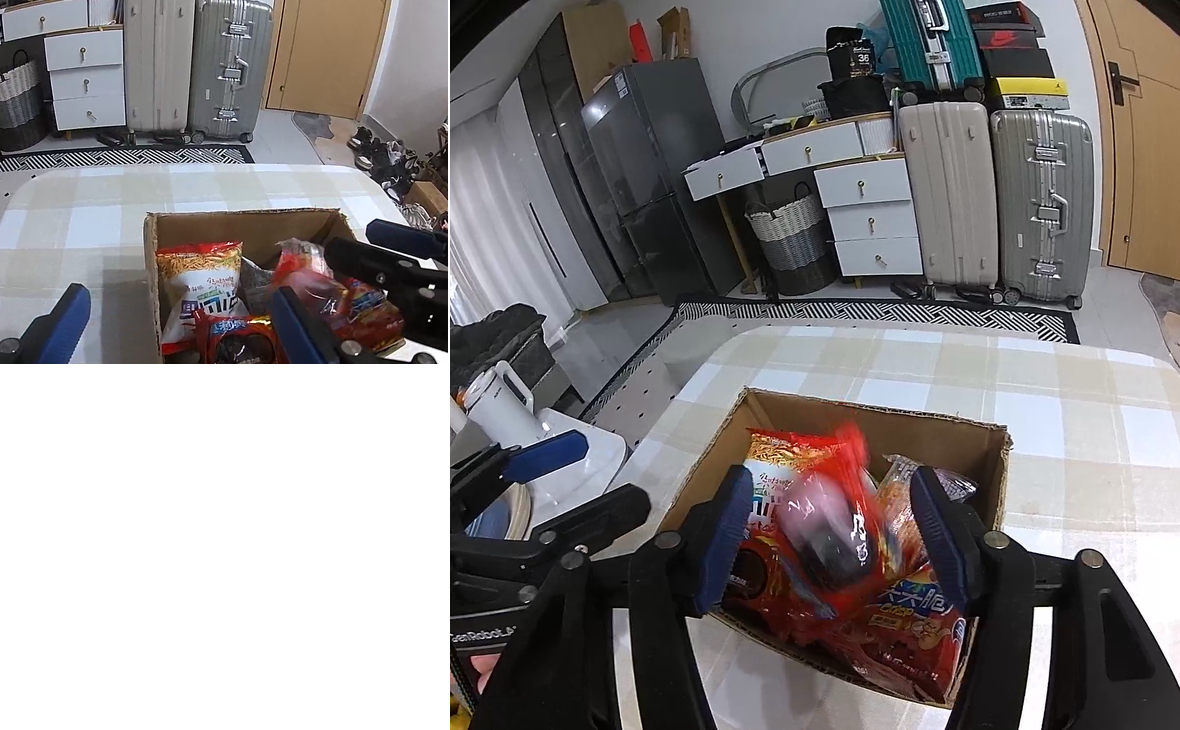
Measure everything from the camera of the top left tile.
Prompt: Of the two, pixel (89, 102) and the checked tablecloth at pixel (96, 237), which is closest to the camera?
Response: The checked tablecloth at pixel (96, 237)

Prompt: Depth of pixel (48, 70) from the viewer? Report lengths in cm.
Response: Approx. 105.9cm

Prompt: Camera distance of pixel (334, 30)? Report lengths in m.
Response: Approx. 1.810m

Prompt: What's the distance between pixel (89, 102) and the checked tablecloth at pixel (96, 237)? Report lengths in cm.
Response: Approx. 114.9cm

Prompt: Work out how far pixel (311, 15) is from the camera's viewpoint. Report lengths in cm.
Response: Approx. 170.6cm

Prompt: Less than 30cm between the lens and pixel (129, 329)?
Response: Yes

